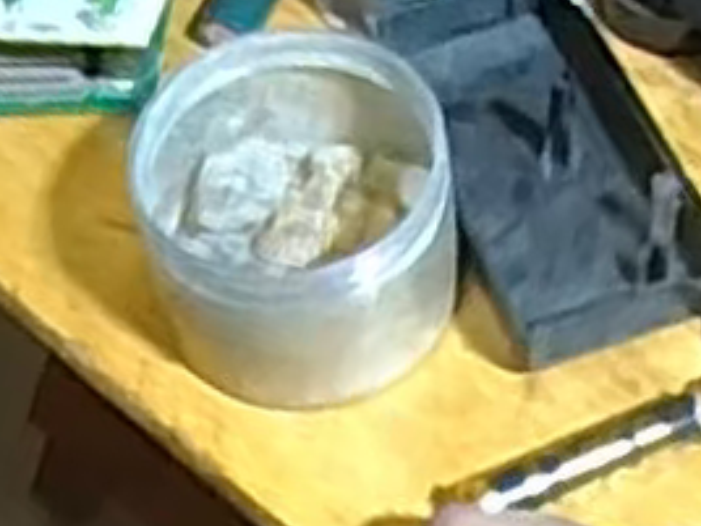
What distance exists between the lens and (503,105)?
551mm

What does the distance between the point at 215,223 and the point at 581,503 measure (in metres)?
0.125

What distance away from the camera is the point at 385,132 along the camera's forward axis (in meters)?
0.525

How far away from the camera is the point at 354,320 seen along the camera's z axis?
0.476 metres

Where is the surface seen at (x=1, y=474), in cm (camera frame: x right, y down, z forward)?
(-19.9, 12.1, 106.7)

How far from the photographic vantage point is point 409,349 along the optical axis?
49.5 cm

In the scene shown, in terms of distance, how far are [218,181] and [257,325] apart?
53mm

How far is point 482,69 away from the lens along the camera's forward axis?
0.559 m

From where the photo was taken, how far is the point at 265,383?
0.486 metres

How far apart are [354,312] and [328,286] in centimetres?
1.0

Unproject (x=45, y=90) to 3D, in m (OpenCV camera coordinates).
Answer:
(-0.094, -0.053, 0.566)

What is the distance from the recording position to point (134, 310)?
523mm

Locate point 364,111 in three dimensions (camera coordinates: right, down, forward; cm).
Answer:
(0.4, -4.3, 52.3)

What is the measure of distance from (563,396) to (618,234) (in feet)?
0.187

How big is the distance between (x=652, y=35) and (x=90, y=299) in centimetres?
18.7

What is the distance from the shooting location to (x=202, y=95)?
1.622 feet

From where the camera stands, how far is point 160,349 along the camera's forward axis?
20.29 inches

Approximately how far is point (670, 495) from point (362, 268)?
99 mm
